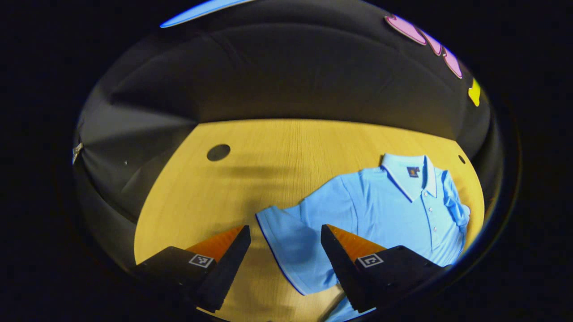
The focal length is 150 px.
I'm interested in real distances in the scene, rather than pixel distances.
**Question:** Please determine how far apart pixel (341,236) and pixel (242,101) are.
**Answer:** ~33.1cm

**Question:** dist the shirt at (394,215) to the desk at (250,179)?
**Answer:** ~24.2cm

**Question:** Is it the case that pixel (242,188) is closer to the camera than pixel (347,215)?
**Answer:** no

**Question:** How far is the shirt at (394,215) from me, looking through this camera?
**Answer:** ~16.6cm

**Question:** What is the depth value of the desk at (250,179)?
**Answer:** ~23.2cm

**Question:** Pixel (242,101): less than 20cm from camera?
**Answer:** no

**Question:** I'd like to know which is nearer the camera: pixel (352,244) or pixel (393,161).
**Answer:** pixel (352,244)

